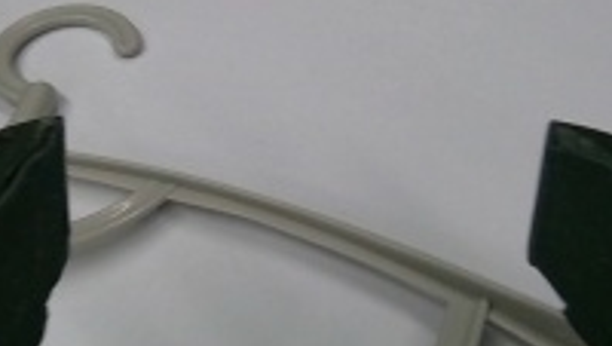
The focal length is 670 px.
For my depth test, please say which of the spot at pixel [13, 283] and the spot at pixel [316, 53] is the farther object. Format: JSON
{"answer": "spot at pixel [316, 53]"}
Quick one: depth of the hook at [4, 65], in inches? Format: JSON
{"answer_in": 10.5}
How far away does the spot at pixel [515, 50] sit from the point where this was shot, in inches? Format: JSON
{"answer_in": 11.0}
How far are the hook at [4, 65] and the spot at pixel [573, 87] from each other, in inches? Format: JSON
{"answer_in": 9.1}
Would you say the spot at pixel [604, 252] sits under 2 inches away from the camera? Format: JSON
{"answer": false}
Say the depth of the spot at pixel [74, 65]. Answer in inches. Format: JSON
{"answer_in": 10.7}
Depth to the spot at pixel [573, 87], please. Answer in inches. Format: JSON
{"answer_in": 10.5}
Quick one: depth of the spot at pixel [509, 47], in inches? Format: JSON
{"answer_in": 11.1}
